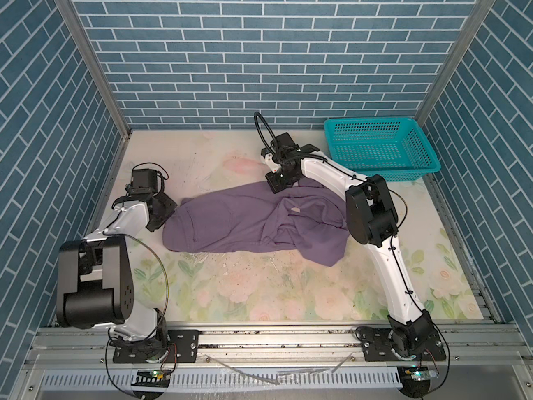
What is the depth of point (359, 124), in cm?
114.5
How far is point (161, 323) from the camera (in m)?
0.675
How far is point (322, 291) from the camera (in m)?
0.844
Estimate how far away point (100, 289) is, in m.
0.455
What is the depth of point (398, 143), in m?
1.190
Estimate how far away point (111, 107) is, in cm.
115.6
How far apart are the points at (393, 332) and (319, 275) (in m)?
0.235
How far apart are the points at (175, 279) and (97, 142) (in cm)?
56.5
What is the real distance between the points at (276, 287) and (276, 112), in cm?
64.8
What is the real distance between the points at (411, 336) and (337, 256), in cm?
27.6
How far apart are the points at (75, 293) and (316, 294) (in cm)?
60.9
